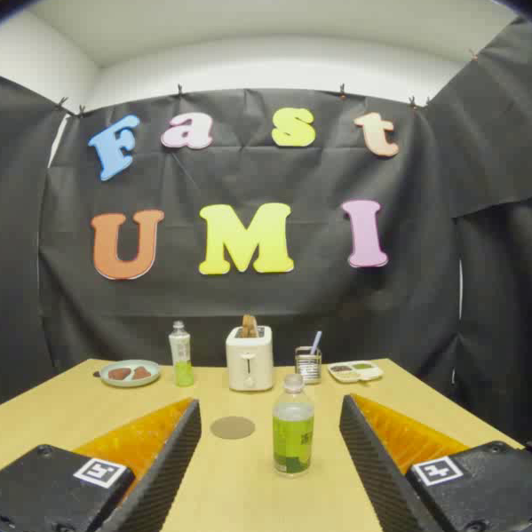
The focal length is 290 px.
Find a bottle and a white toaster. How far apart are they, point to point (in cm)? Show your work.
Bottle: pixel (294, 402), depth ≈ 36.2 cm
White toaster: pixel (247, 349), depth ≈ 72.7 cm
Gap across the image ≈ 9.6 cm
Depth gap = 72.7 − 36.2 = 36.5 cm
Distance = √(gap across the image² + depth gap²) = √(9.6² + 36.5²) = 37.7 cm
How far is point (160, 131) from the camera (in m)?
1.01
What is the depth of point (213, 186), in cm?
102.5
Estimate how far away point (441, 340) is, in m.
1.01
